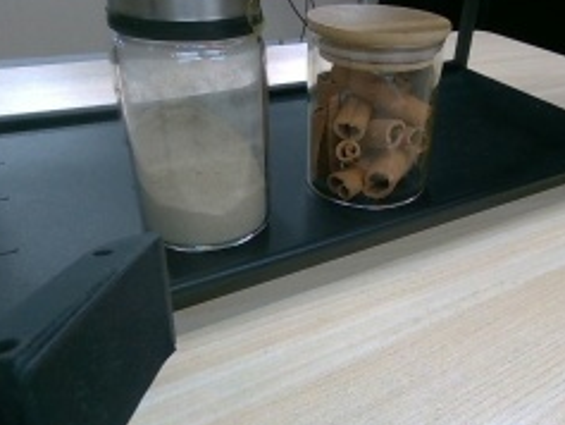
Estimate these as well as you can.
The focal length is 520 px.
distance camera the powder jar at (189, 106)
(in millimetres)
Approx. 238 millimetres
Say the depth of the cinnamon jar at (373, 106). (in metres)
Approx. 0.29 metres
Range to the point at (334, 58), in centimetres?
Approx. 29 centimetres
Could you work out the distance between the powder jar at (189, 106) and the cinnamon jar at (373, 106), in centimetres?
Approx. 11 centimetres
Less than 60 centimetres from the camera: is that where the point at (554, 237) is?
Yes
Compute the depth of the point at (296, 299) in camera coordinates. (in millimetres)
Approx. 259 millimetres
